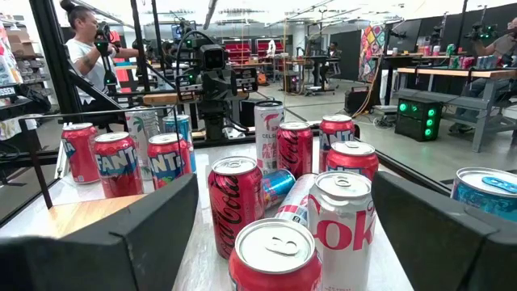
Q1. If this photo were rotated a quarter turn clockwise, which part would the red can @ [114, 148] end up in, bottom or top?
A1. Top

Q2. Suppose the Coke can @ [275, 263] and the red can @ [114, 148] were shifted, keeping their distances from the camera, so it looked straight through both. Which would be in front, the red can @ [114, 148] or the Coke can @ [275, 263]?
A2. The Coke can

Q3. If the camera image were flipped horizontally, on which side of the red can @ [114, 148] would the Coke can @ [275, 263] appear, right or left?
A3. Left

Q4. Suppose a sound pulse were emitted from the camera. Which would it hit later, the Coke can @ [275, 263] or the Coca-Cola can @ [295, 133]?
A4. The Coca-Cola can

